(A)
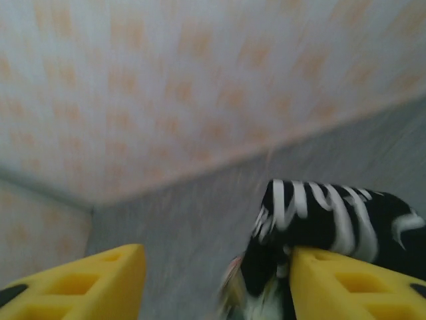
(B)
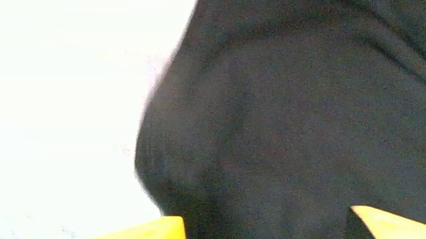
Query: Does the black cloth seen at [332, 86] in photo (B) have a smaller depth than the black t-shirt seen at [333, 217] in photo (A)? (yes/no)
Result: no
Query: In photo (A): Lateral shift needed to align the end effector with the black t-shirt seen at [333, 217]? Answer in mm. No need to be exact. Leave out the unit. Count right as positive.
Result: 38
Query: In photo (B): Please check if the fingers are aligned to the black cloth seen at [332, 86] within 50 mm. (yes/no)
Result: yes
